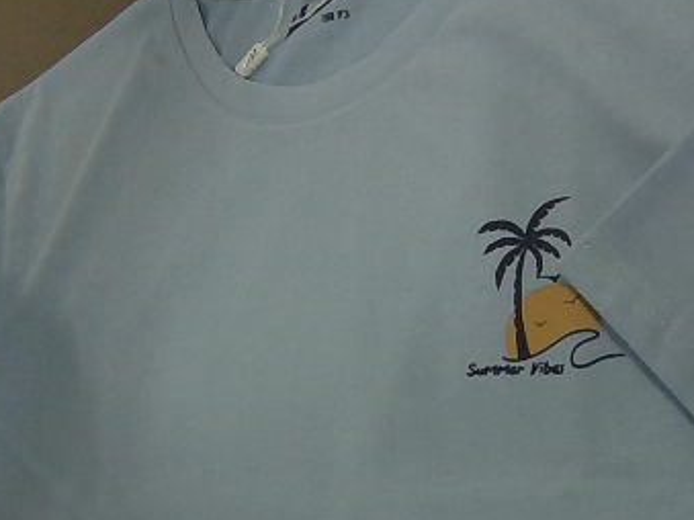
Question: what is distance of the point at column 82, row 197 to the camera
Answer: Approximately 52.5 cm.

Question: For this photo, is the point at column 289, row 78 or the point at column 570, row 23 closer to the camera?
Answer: The point at column 570, row 23.

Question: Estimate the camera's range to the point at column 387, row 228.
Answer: Approximately 40.4 cm.

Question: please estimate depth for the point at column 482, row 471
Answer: Approximately 34.3 cm.

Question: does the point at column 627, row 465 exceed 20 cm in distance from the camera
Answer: Yes.

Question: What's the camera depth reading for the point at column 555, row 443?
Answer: Approximately 33.0 cm.

